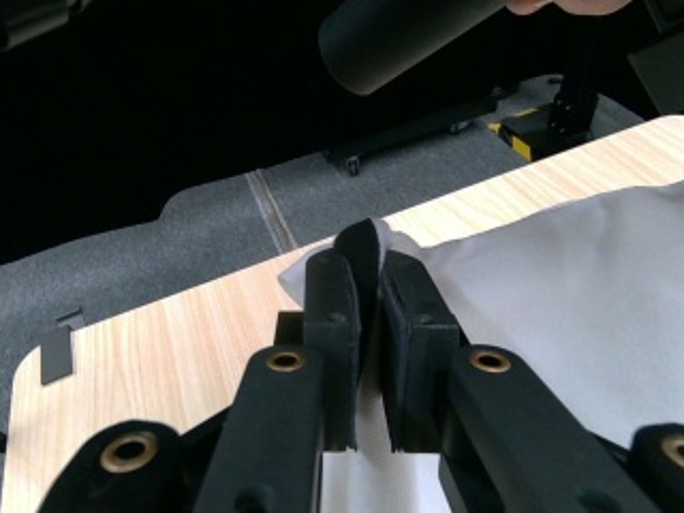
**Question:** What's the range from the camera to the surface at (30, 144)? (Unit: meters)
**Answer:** about 0.987 meters

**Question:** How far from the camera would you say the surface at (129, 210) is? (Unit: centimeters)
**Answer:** about 120.0 centimeters

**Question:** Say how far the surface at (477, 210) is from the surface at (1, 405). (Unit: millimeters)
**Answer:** about 1166 millimeters

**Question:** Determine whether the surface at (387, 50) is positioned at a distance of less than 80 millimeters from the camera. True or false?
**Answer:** false

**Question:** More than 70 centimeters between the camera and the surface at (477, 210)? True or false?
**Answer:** false

